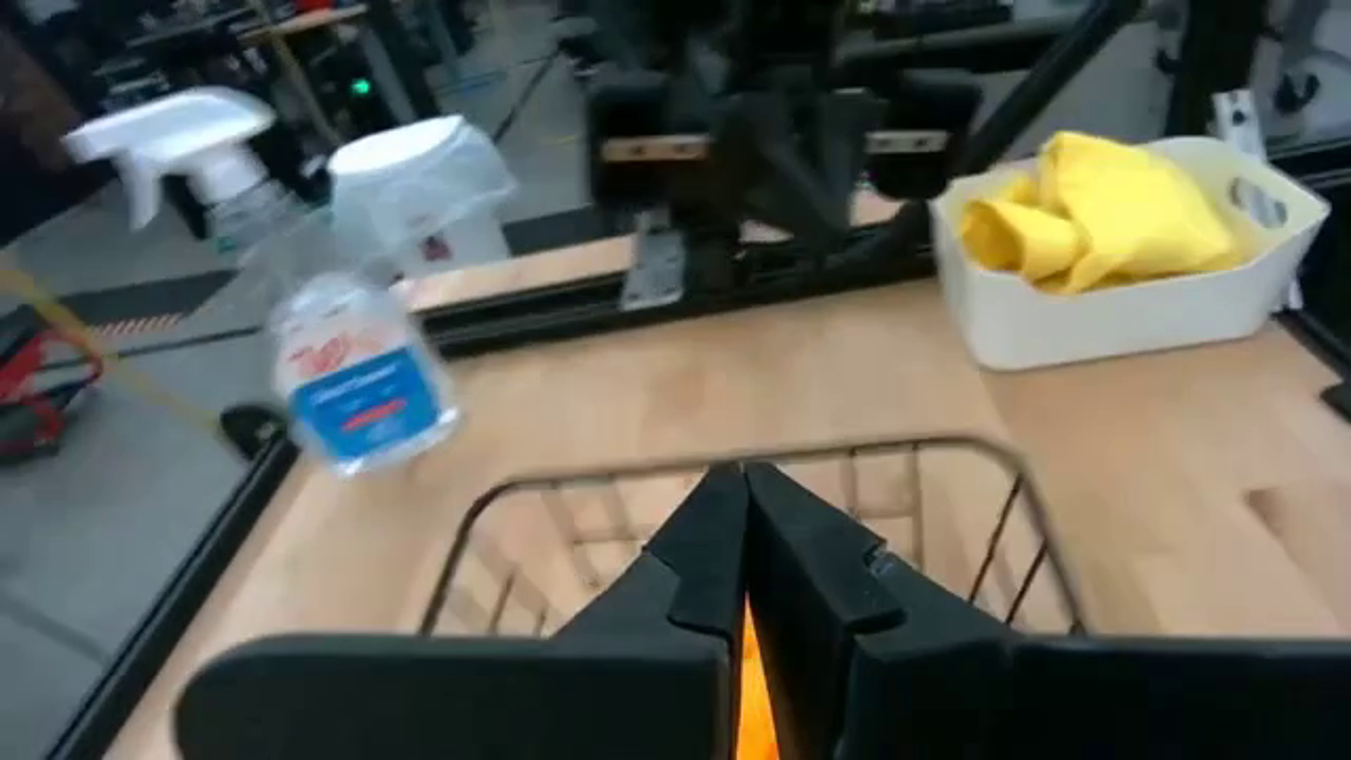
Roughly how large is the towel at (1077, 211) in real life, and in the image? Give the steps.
Actual size ≈ 14.7 cm
Edge pixels: (959, 231), (1200, 191)
Size in pixels = √((1200 − 959)² + (231 − 191)²) = 244 px
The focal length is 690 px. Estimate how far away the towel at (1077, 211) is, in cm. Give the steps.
Distance = focal length × actual size / size in pixels = 690 × 14.7 / 244 = 41.6 cm
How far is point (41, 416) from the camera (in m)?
2.705
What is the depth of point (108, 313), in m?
3.698
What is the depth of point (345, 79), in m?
4.252
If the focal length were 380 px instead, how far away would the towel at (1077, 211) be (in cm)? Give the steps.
Distance = focal length × actual size / size in pixels = 380 × 14.7 / 244 = 22.9 cm
